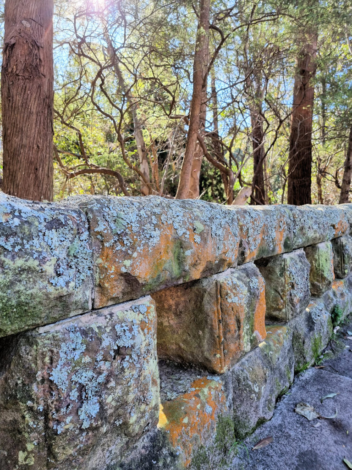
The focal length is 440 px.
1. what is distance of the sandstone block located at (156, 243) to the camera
The sandstone block located at (156, 243) appears at a camera distance of 1.77 meters.
